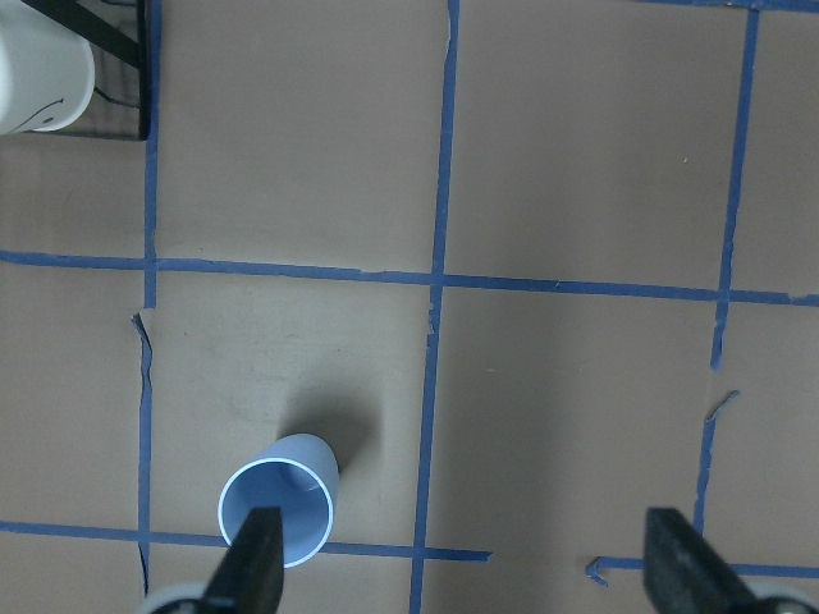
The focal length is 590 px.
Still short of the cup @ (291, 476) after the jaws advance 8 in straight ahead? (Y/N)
Y
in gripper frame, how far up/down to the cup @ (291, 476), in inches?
Down by 5 in
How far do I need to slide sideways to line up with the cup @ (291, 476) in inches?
Left by 5 in
